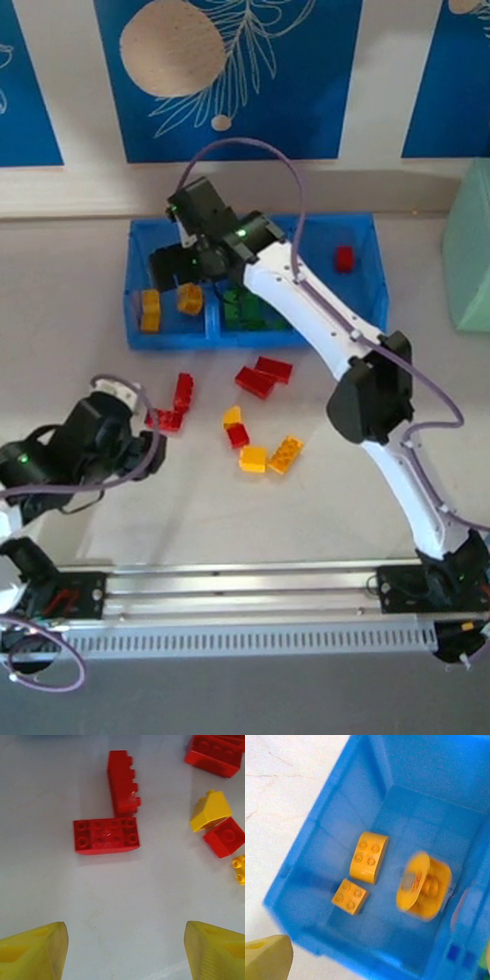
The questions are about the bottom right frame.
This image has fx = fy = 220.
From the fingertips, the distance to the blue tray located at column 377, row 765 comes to 20.5 centimeters.
